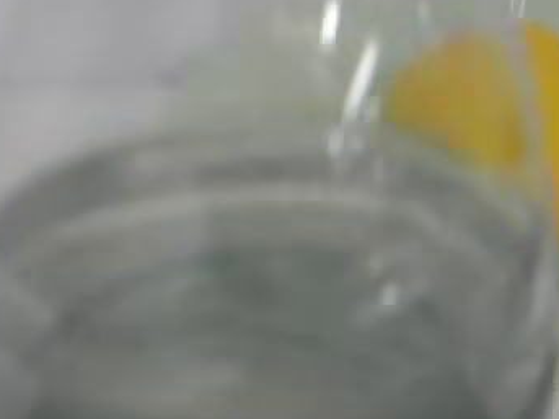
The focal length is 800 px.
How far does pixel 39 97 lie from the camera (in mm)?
326

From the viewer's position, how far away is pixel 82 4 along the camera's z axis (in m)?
0.341

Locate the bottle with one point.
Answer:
(264, 379)

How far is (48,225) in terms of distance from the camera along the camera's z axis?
255mm

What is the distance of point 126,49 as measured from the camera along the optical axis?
34.0cm

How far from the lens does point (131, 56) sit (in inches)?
13.34
